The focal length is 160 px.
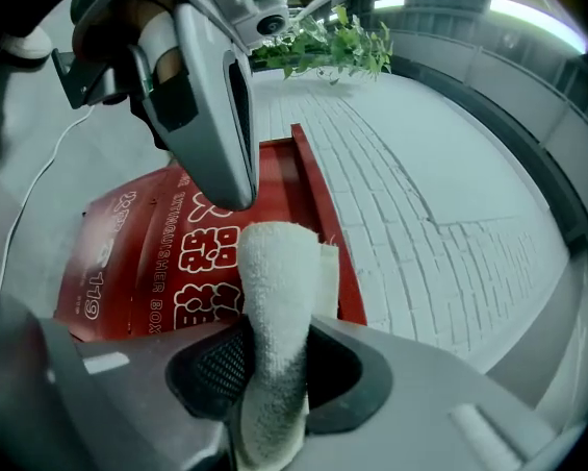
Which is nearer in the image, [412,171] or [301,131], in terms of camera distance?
[301,131]

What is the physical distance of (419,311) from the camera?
30.8 cm

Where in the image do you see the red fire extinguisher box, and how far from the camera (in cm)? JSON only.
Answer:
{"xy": [149, 257], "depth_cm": 14.2}

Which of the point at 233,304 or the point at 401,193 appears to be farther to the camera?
the point at 401,193

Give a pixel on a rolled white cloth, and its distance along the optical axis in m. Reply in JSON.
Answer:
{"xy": [277, 289], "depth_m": 0.081}

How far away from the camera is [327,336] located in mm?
70

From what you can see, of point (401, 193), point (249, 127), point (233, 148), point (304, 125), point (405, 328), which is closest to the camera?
point (233, 148)

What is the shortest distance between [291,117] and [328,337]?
0.99 metres

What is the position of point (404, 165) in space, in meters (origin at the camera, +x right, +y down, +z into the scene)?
(0.447, -0.282, 0.540)

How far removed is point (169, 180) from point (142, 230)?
91 millimetres

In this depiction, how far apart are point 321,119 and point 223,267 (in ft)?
2.98

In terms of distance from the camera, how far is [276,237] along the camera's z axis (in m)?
0.09

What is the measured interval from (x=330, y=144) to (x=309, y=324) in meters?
0.70

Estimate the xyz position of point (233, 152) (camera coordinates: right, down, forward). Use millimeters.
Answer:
(-28, -39, 65)

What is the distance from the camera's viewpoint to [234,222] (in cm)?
15.9

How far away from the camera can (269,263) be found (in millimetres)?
85

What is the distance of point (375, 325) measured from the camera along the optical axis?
0.30m

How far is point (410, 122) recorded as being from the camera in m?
0.74

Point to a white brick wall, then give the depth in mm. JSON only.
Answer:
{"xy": [393, 226], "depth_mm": 418}

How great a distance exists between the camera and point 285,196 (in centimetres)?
17.6
